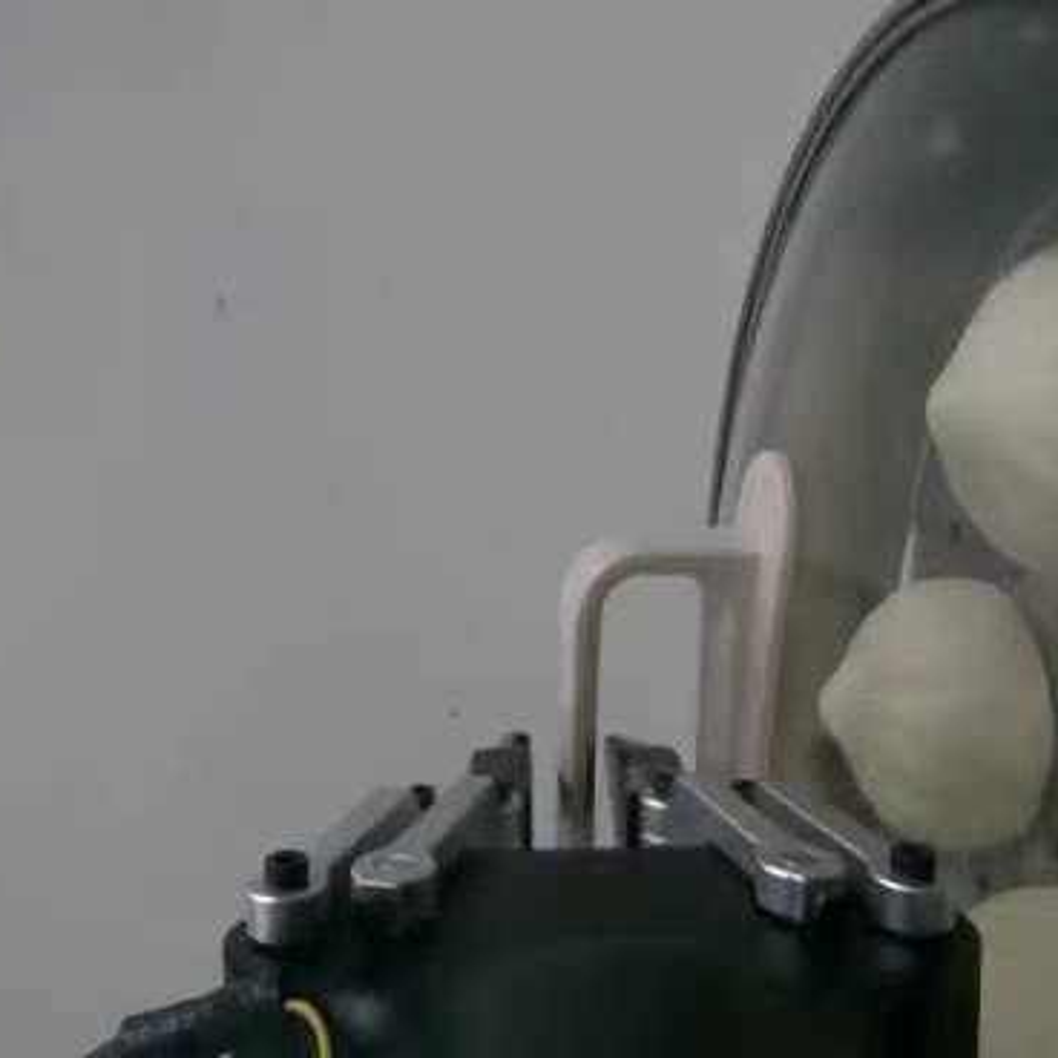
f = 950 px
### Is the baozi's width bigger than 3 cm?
Yes

